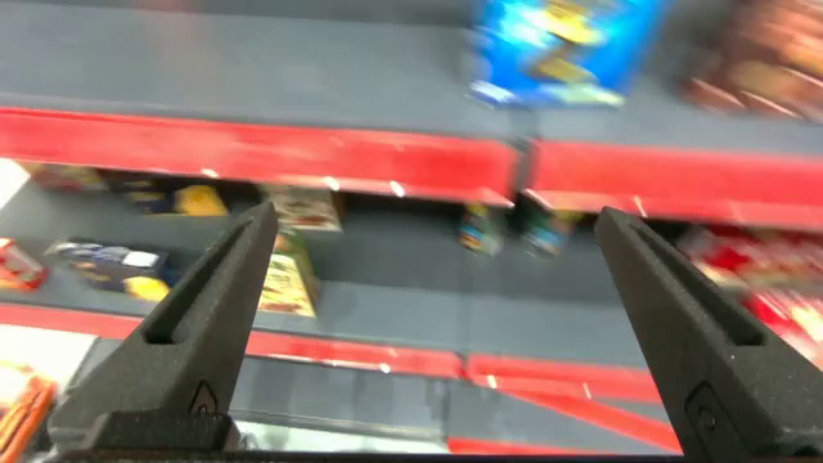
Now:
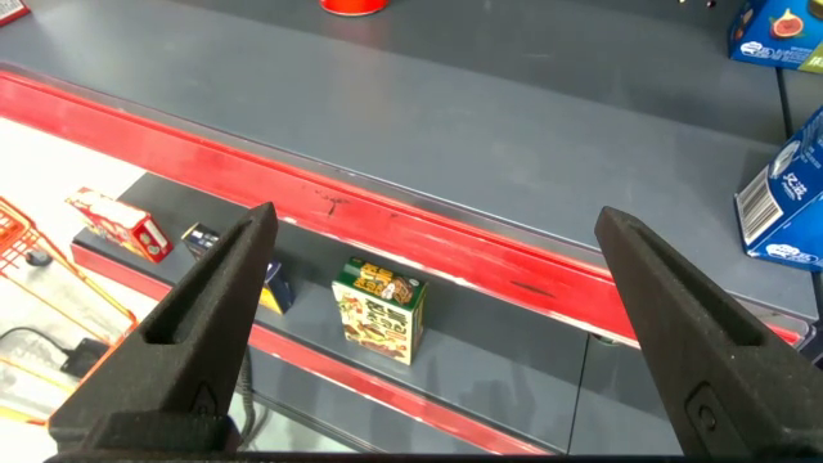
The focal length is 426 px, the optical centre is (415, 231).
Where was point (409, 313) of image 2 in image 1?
[292, 260]
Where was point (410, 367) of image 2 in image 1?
[314, 316]
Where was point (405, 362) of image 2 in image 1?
[306, 313]
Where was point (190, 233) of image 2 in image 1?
[59, 244]
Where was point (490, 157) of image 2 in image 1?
[285, 74]
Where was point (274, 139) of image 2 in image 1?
[77, 94]
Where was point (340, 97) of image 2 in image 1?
[142, 50]
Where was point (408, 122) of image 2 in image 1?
[209, 60]
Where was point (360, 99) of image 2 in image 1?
[163, 49]
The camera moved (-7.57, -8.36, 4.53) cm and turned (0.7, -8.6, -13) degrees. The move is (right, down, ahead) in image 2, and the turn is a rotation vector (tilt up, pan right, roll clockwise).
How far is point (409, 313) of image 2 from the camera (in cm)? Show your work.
Match in image 1: (292, 260)
Lens distortion: small
Without the rotation = (292, 260) rotated by (-0.7, 8.6, 13) degrees = (355, 244)
Shift in y = 244 − 313 = -69 px
Pixels from centre = 244 − 231 = 13 px
Depth = (focal length × move down − pixels from centre × move ahead) ÷ shift = (426 × (-8.36) − 13 × 4.53) ÷ (-69) = (-3561.36 − 58.89) ÷ (-69) = -3620.25 ÷ (-69) = 52.5 cm
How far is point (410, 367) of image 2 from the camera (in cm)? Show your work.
Match in image 1: (314, 316)
Lens distortion: small
Without the rotation = (314, 316) rotated by (-0.7, 8.6, 13) degrees = (362, 302)
Shift in y = 302 − 367 = -65 px
Pixels from centre = 302 − 231 = 71 px
Depth = (focal length × move down − pixels from centre × move ahead) ÷ shift = (426 × (-8.36) − 71 × 4.53) ÷ (-65) = (-3561.36 − 321.63) ÷ (-65) = -3882.99 ÷ (-65) = 59.7 cm
